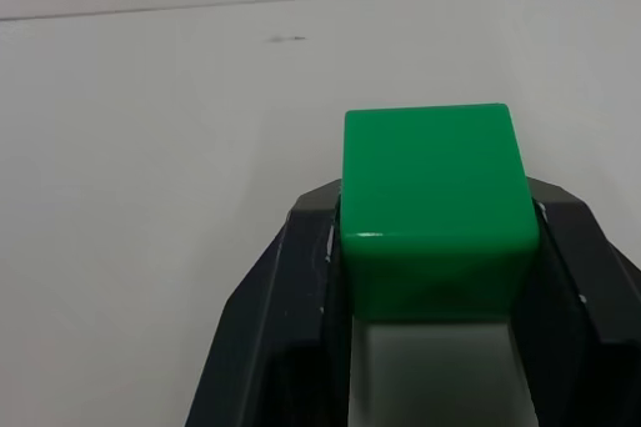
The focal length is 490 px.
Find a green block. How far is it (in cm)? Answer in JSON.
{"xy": [440, 227], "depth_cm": 7.0}
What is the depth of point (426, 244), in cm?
6.9
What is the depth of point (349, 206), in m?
0.07
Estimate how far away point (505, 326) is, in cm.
8.7
